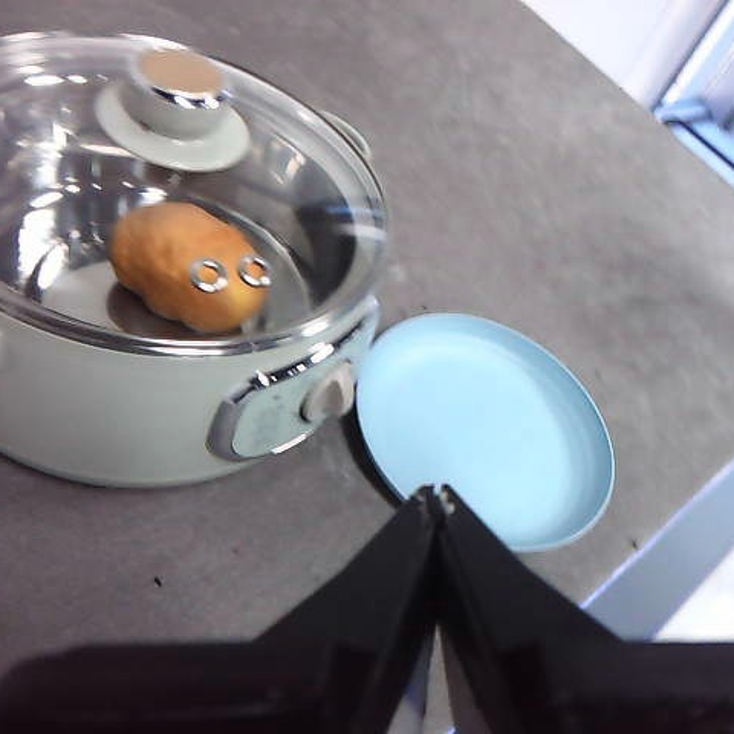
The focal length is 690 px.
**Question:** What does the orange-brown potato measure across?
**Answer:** Roughly 0.064 m.

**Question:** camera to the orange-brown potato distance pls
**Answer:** It's 0.373 m away.

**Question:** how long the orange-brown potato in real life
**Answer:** 0.095 m end to end.

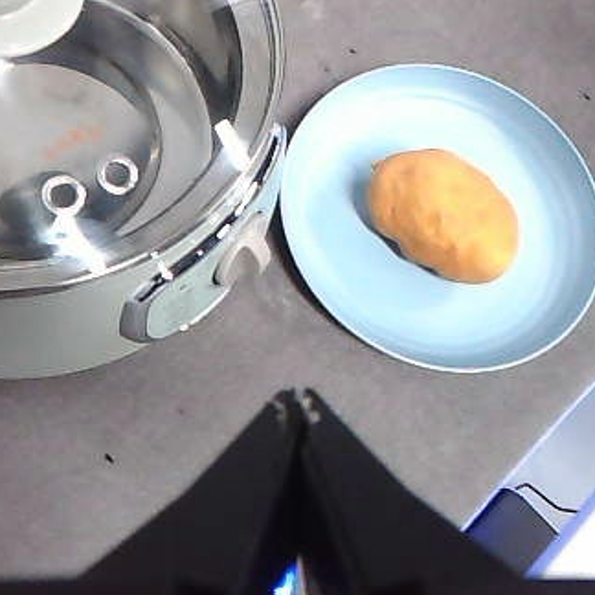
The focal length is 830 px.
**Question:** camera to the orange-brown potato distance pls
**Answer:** It's 0.459 m away.

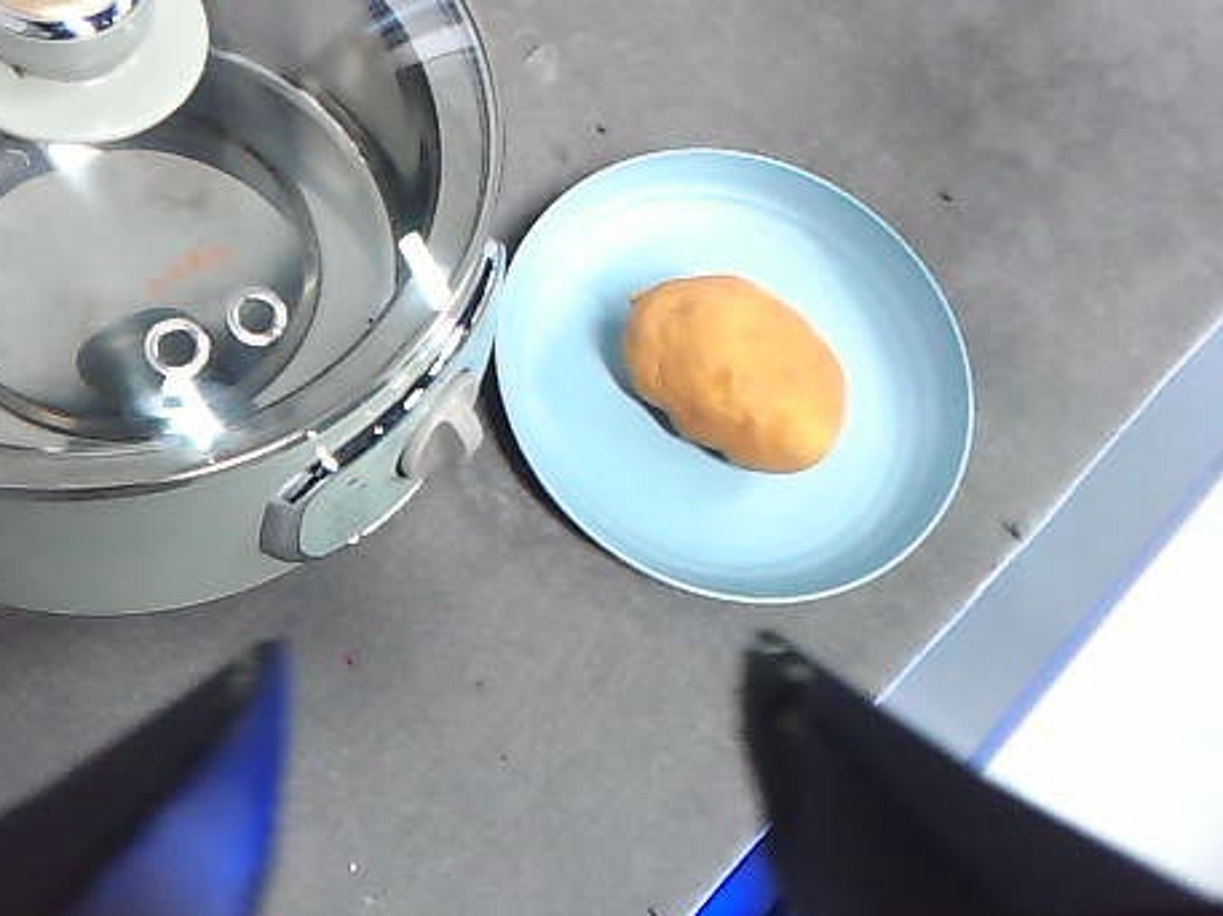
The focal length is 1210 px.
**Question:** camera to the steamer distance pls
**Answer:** It's 0.337 m away.

